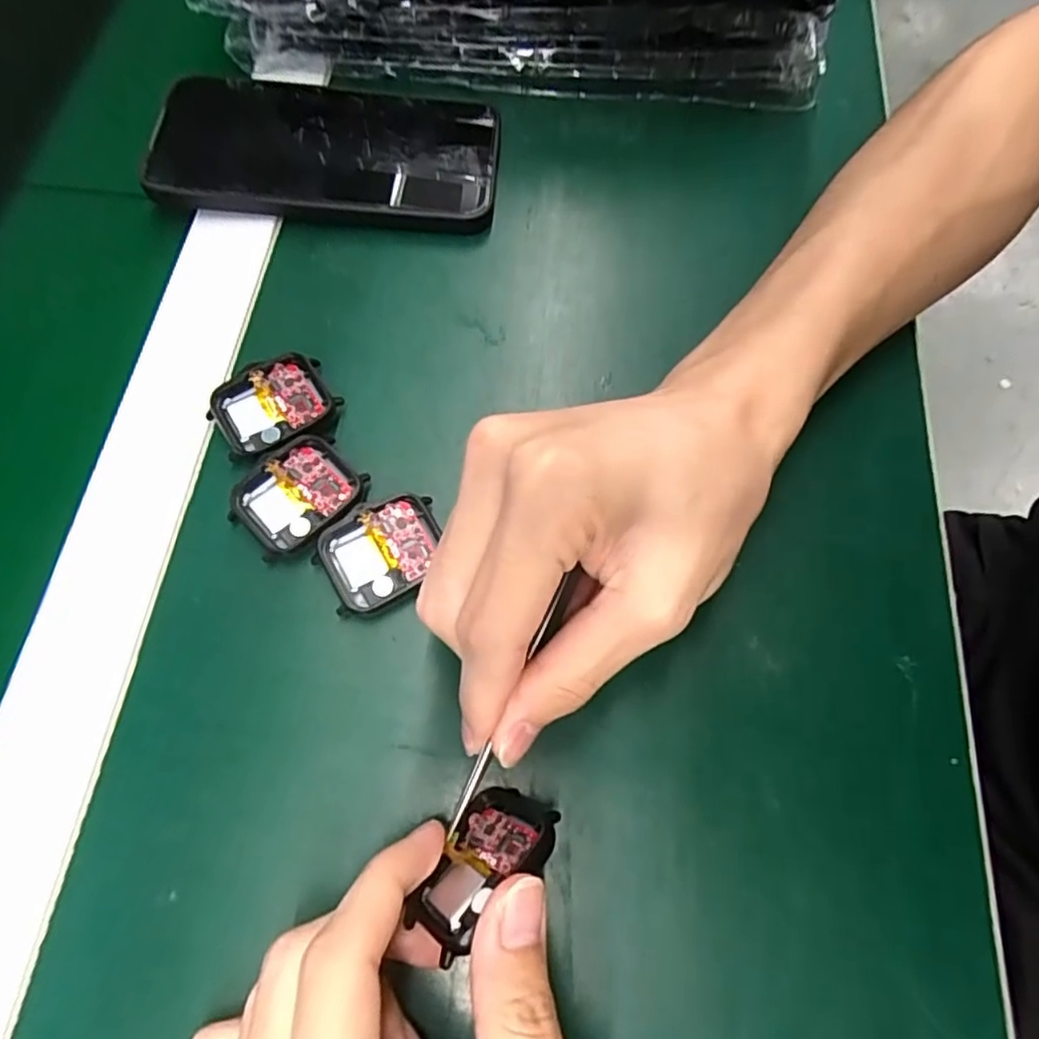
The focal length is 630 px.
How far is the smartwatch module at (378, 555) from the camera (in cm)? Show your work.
Opposite edges: (326, 573), (440, 529)
Real size: about 4.6 cm
Apparent size = sqrt((440 - 326)^2 + (573 - 529)^2) = 122 px
Depth = focal length * real size / apparent size = 630 * 4.6 / 122 = 23.8 cm
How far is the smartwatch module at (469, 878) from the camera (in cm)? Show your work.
Opposite edges: (550, 804), (441, 968)
Real size: about 5.9 cm
Apparent size = sqrt((550 - 441)^2 + (968 - 804)^2) = 197 px
Depth = focal length * real size / apparent size = 630 * 5.9 / 197 = 18.9 cm
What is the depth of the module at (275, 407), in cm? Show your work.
Opposite edges: (206, 416), (320, 374)
Real size: about 4.9 cm
Apparent size = sqrt((320 - 206)^2 + (416 - 374)^2) = 121 px
Depth = focal length * real size / apparent size = 630 * 4.9 / 121 = 25.5 cm
